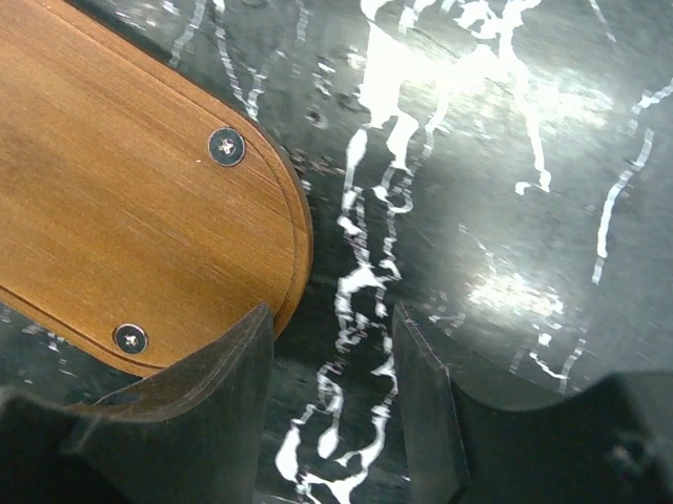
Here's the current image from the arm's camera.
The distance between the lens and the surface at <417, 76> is 155 mm.
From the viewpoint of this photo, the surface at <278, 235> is 148 mm away.
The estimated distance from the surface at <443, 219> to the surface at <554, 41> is 68 mm.
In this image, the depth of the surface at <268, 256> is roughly 150 mm.
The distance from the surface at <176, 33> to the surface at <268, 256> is 87 mm.
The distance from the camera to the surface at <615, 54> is 146 mm.
